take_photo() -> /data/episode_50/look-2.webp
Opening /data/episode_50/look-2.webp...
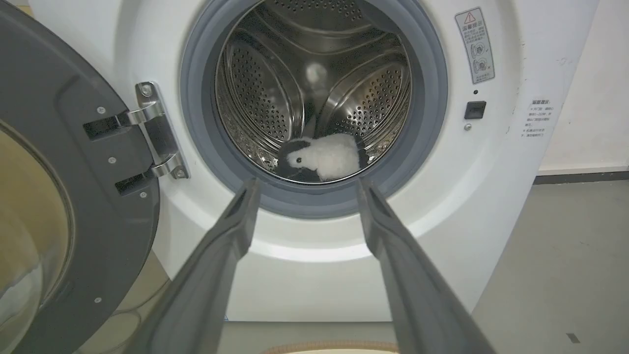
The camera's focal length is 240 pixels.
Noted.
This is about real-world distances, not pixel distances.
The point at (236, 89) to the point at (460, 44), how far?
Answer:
roughly 34.2 centimeters
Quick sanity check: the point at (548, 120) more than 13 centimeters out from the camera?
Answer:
yes
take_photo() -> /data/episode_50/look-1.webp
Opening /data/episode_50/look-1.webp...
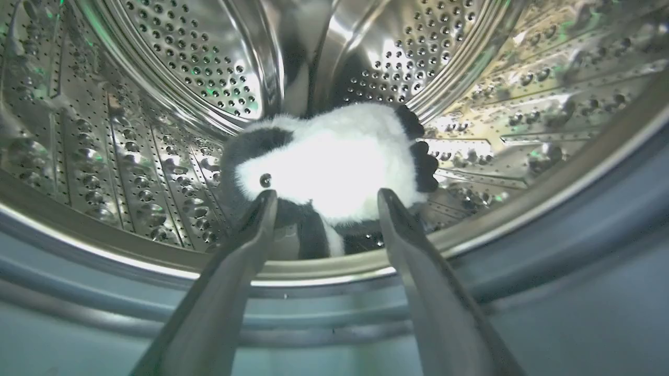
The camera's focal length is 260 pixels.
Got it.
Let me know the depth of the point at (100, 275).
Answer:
roughly 13.0 centimeters
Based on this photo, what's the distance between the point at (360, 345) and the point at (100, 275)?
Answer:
roughly 13.8 centimeters
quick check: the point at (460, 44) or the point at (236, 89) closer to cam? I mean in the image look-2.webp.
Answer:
the point at (460, 44)
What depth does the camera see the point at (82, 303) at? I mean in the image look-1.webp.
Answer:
roughly 11.8 centimeters
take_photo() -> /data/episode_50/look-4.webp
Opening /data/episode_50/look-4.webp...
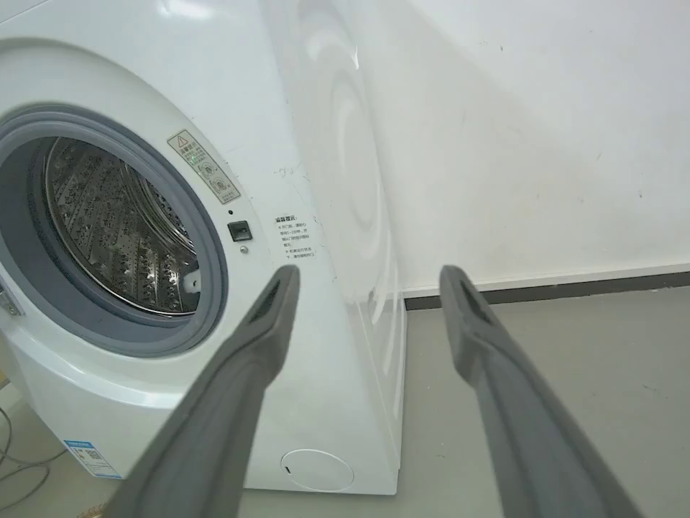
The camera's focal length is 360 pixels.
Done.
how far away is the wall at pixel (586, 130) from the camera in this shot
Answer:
roughly 71.2 centimeters
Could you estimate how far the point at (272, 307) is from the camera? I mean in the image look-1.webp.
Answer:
roughly 14.2 centimeters
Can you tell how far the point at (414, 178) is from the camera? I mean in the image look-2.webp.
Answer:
roughly 35.4 centimeters
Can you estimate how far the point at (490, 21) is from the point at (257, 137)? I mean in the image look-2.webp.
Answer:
roughly 40.1 centimeters
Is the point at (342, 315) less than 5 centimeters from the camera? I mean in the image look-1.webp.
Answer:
no
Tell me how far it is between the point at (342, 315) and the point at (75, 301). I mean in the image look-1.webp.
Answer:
roughly 13.0 centimeters
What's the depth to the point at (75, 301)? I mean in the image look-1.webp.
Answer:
roughly 11.7 centimeters
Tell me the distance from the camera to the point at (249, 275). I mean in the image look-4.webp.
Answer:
roughly 42.0 centimeters
